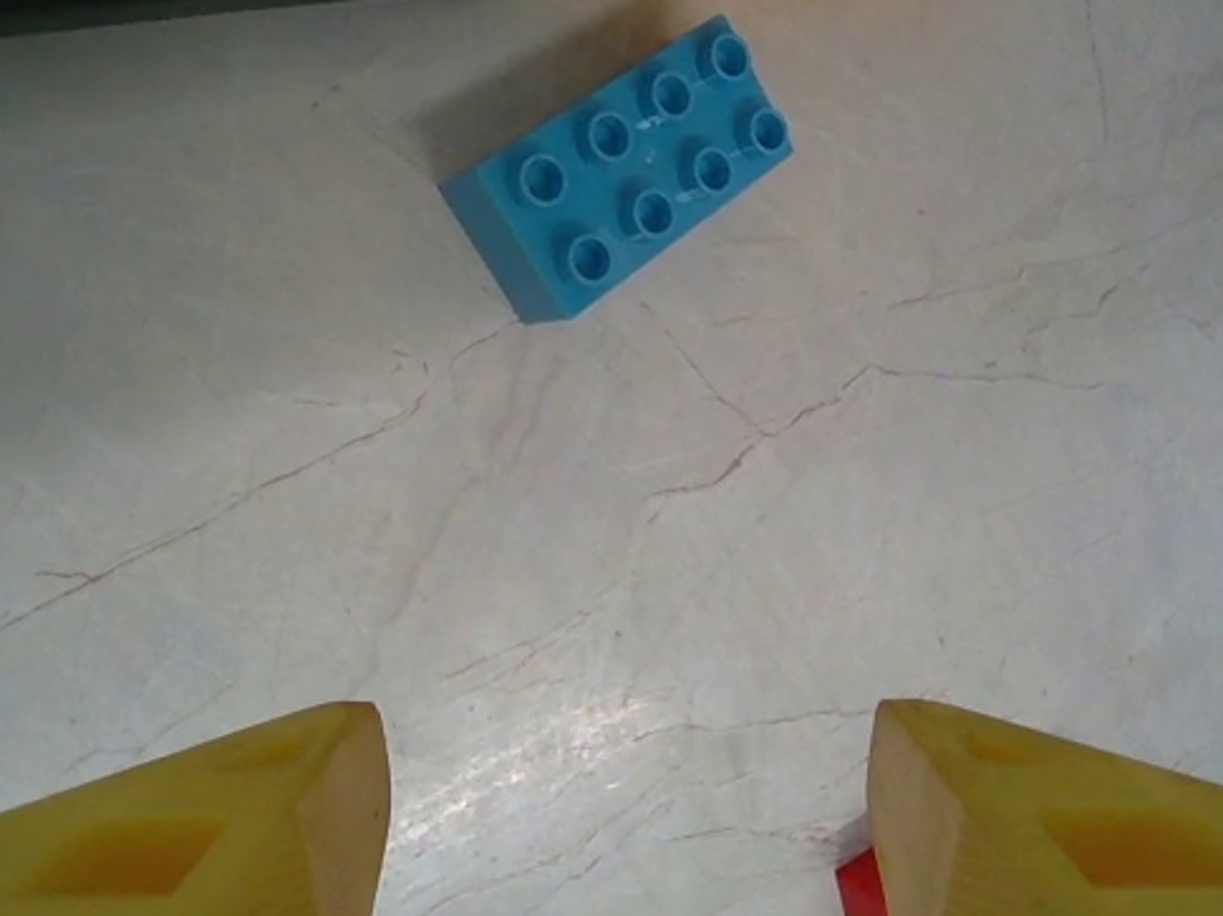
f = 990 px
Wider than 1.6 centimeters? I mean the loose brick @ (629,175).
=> yes
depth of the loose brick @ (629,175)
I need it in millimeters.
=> 185 millimeters
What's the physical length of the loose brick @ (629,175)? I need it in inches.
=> 2.6 inches
